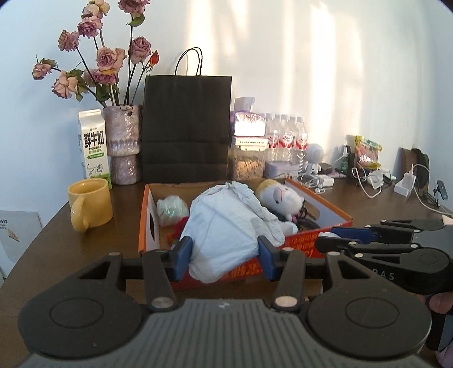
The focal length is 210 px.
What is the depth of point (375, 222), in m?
0.450
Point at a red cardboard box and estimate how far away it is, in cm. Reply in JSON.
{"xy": [308, 241], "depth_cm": 28.3}
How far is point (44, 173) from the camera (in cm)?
61.6
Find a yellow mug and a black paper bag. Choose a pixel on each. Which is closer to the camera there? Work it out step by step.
Yellow mug: at (89, 204), depth ≈ 34.8 cm
Black paper bag: at (185, 129), depth ≈ 58.5 cm
Comparison: 34.8 < 58.5
Closer: yellow mug
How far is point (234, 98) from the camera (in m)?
0.686
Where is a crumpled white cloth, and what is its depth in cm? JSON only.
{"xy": [226, 226], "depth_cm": 14.6}
